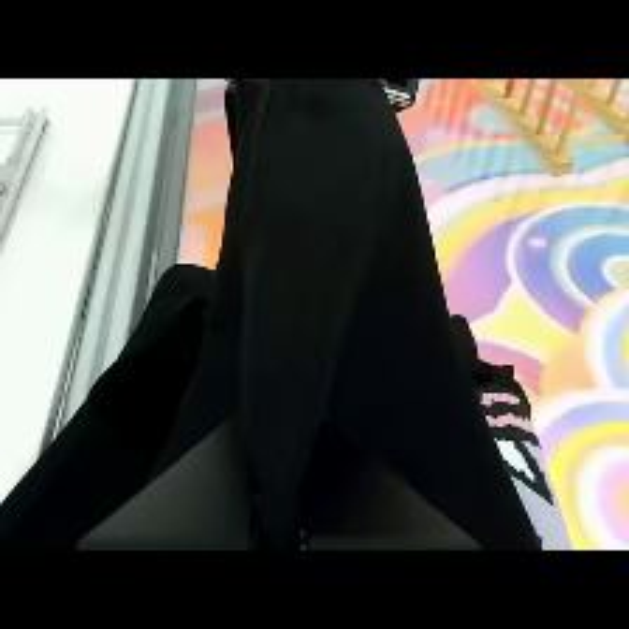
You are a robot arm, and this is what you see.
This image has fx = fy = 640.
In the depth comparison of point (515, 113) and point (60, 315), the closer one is point (60, 315).
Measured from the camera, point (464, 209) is 60.5 centimetres away.
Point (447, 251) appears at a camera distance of 56.5 centimetres.
